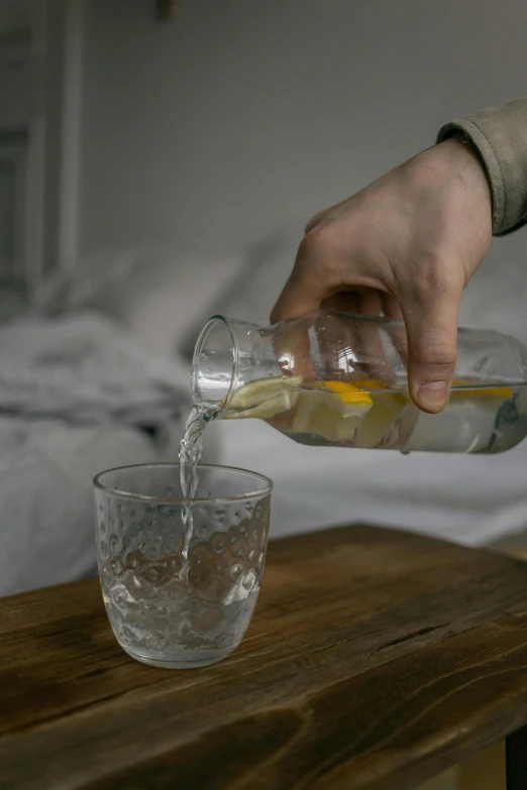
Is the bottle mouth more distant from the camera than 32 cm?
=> Yes.
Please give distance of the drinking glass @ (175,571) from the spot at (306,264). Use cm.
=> It comes to 22.7 cm.
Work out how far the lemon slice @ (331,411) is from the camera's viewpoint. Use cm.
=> The lemon slice @ (331,411) sits about 63.3 cm away.
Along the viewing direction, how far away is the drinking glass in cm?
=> About 55.4 cm from the camera.
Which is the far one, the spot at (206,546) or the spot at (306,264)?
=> Probably the spot at (306,264).
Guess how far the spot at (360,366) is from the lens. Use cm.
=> Depth: 64.5 cm.
